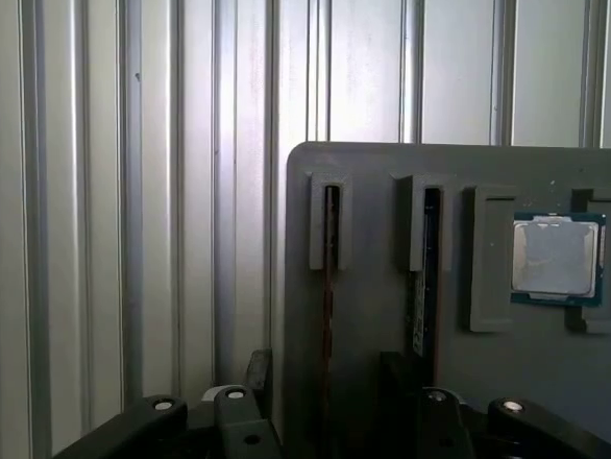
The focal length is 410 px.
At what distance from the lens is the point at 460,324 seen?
17.1 cm

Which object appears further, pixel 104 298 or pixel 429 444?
pixel 104 298

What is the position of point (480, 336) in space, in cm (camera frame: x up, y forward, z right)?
(-4.5, 17.2, 7.3)

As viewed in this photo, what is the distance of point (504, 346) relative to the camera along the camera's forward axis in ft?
0.57

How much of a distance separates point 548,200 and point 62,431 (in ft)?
0.76

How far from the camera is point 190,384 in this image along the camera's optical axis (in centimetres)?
17.8

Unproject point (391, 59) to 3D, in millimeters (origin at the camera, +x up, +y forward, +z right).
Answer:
(72, 175, 36)

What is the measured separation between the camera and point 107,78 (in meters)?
0.17

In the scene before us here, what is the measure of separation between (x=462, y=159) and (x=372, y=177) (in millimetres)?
38

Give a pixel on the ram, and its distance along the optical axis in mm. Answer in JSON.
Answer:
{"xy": [330, 283], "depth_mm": 160}

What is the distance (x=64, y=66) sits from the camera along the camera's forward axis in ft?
0.56

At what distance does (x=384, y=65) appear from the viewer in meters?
0.17

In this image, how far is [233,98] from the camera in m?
0.17

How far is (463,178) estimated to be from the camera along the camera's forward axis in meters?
0.17

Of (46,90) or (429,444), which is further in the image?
(46,90)

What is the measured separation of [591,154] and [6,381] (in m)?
0.27

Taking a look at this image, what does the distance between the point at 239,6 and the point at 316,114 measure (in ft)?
0.18

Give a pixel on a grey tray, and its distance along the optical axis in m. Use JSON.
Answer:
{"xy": [375, 292], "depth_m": 0.169}

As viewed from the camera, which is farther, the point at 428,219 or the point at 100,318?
the point at 100,318
